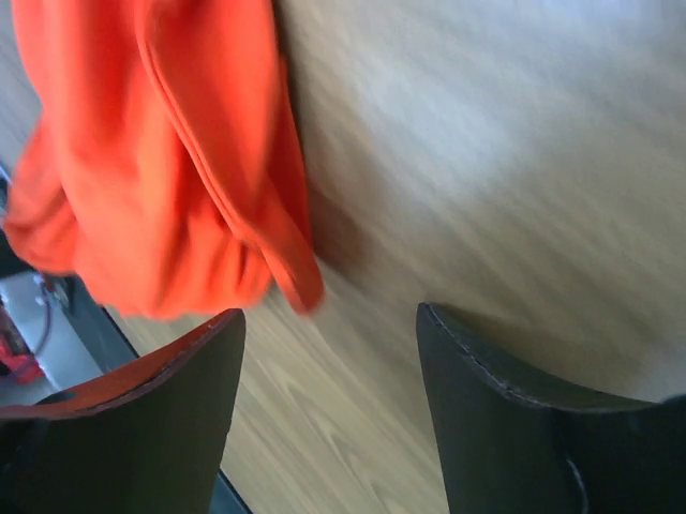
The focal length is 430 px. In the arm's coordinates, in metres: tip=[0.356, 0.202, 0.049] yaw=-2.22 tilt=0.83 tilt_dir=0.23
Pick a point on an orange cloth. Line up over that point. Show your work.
Orange cloth: at (158, 187)
Spot straight below the gripper: (368, 292)
Error right in the image ≈ -0.071 m
Error up in the image ≈ 0.039 m
Image right, in the arm's axes = (cos(yaw), sin(yaw)) = (cos(-2.22), sin(-2.22)) = (-0.605, -0.797)
Image up, in the arm's axes = (-sin(yaw), cos(yaw)) = (0.797, -0.605)
Move = error right × image right + error up × image up = -0.071 × (-0.605, -0.797) + 0.039 × (0.797, -0.605) = (0.074, 0.033) m
Goal = tip + move = (0.356, 0.202) + (0.074, 0.033) = (0.430, 0.235) m
Length of the move = √(0.074² + 0.033²) = 0.081 m
Lined up already (within 0.02 m)? 0.081 ≥ 0.02, so no
